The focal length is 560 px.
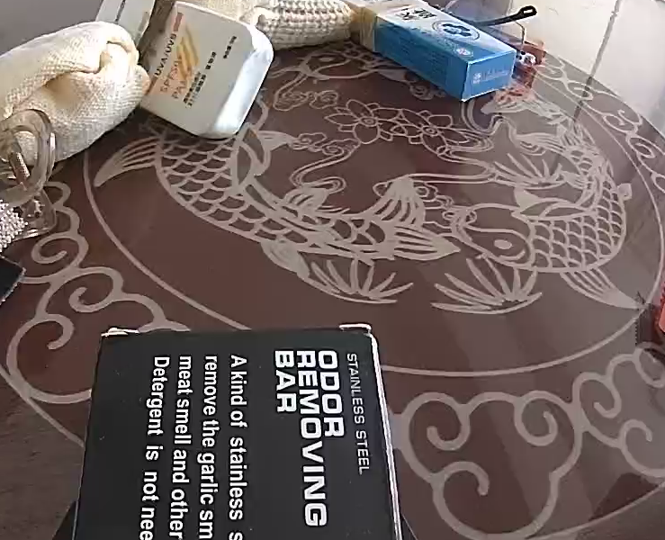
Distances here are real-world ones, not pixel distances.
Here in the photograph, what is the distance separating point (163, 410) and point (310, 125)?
0.161 metres

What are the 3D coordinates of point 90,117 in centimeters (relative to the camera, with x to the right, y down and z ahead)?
(-8.1, -5.6, 17.5)

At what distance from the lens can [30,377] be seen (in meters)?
0.136

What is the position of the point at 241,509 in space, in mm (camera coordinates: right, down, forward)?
(-15, 41, 87)

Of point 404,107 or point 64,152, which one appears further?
point 404,107

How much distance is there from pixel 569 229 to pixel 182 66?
0.541 feet

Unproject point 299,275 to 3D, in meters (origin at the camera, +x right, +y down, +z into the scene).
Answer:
(-0.010, 0.002, 0.173)

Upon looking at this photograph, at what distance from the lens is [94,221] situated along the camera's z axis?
0.586 feet

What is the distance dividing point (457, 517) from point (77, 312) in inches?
4.82

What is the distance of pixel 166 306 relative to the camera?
0.520 ft

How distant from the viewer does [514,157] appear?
238 mm

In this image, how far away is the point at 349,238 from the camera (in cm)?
18.7

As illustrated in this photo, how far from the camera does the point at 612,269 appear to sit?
20.1cm

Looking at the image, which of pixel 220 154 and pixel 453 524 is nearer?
pixel 453 524

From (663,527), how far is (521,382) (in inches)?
2.57

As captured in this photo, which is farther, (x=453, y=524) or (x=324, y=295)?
(x=324, y=295)

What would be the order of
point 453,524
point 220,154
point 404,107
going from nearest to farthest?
point 453,524, point 220,154, point 404,107

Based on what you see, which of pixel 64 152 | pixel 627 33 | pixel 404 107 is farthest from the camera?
pixel 627 33

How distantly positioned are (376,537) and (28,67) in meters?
0.176

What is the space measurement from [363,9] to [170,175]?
0.148 metres

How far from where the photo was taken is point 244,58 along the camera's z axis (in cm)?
19.5

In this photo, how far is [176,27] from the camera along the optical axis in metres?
0.203

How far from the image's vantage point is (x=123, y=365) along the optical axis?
0.334 feet
